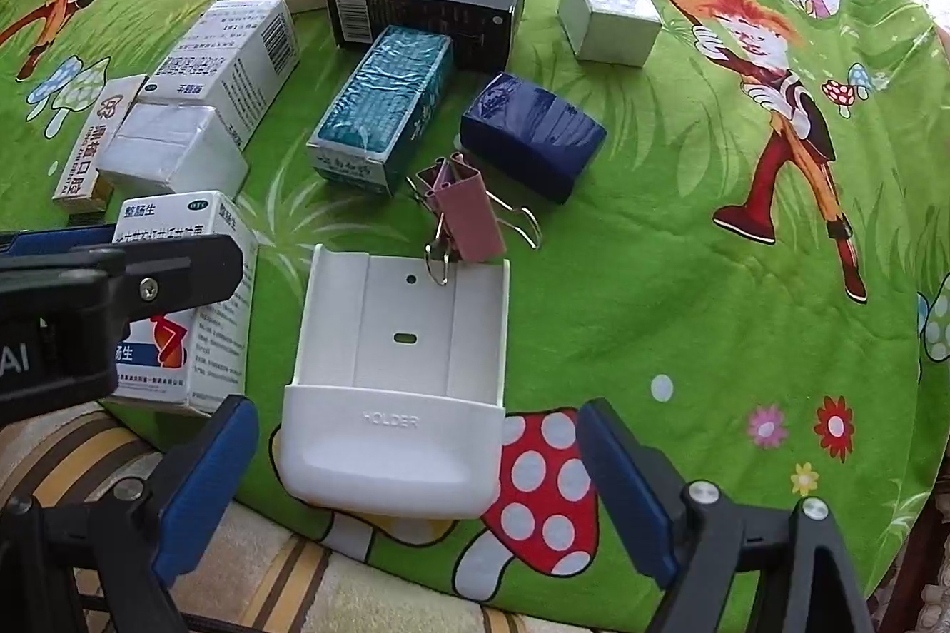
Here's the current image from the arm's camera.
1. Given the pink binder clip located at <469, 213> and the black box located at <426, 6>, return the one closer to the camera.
It looks like the pink binder clip is nearer.
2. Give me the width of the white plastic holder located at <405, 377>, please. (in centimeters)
My estimate is 6.4 cm.
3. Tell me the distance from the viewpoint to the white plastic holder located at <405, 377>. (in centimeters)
Close to 14.1 cm.
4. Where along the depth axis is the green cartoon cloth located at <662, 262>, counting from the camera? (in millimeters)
I'd estimate 152 mm.
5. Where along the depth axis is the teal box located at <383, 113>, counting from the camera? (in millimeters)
Somewhere near 147 mm.
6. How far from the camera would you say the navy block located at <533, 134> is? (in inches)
Estimated at 5.8 in.
